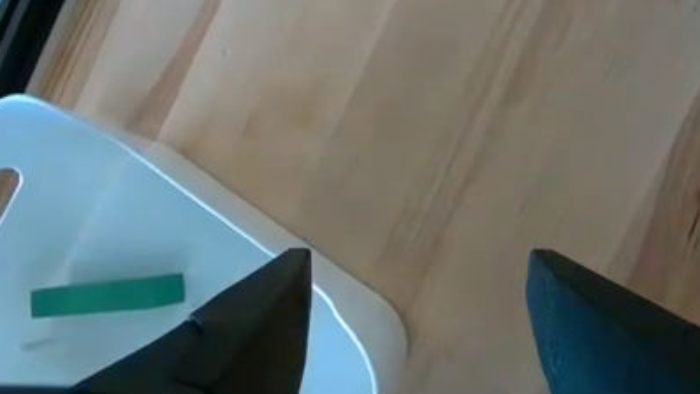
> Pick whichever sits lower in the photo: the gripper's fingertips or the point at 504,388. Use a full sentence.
The point at 504,388 is lower in the photo.
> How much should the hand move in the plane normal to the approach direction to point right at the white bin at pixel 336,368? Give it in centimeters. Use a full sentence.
In the tool frame, pointing the fingers straight at the white bin at pixel 336,368 calls for a shift of 2.9 centimeters to the left and 11.4 centimeters down.
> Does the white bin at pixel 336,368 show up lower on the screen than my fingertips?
Yes.
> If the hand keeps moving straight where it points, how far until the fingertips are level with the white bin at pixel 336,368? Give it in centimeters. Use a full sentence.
The approach-axis offset between the TCP and the white bin at pixel 336,368 is 11.8 centimeters.
